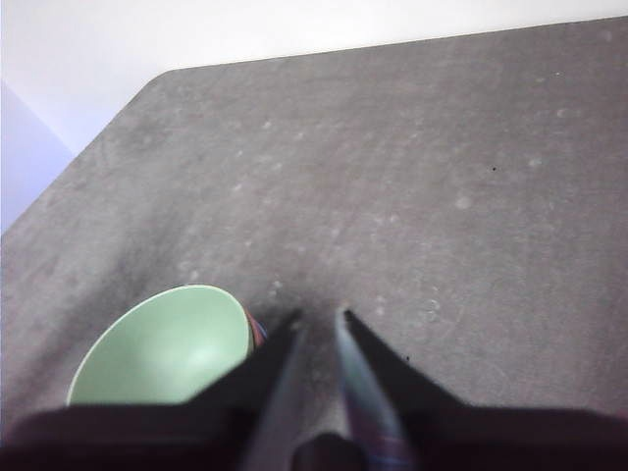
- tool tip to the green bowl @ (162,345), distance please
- 0.324 m
